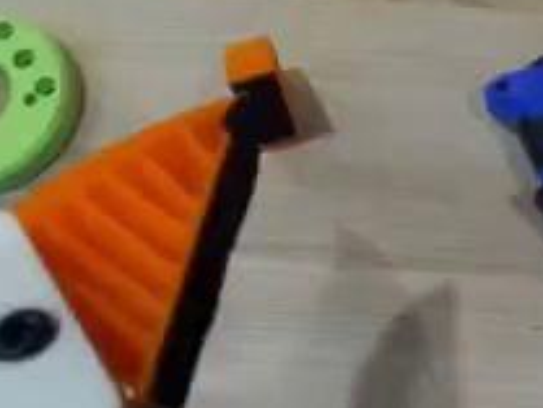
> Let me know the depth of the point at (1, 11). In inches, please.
Looks like 19.9 inches.
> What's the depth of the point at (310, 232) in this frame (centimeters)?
Estimated at 44.9 centimeters.
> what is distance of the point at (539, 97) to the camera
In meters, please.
It's about 0.412 meters away.
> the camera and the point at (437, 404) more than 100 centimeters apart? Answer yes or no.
No.
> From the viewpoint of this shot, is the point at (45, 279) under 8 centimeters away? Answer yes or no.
No.
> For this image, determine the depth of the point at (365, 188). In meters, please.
The camera is 0.451 meters from the point at (365, 188).
